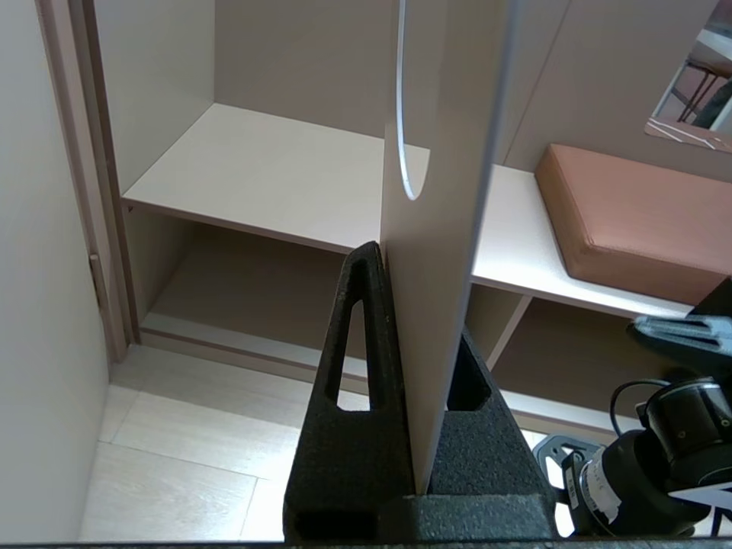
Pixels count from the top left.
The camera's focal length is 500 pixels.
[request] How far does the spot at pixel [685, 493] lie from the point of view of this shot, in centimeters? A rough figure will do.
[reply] Depth: 39cm.
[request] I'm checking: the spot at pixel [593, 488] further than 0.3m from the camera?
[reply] yes
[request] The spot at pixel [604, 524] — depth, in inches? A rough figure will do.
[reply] About 18in.
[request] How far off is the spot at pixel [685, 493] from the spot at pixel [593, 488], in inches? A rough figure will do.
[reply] About 3in, straight-line.
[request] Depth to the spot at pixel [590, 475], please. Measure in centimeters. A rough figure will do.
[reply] 47cm or so.
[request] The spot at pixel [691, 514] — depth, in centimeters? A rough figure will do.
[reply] 41cm, roughly.
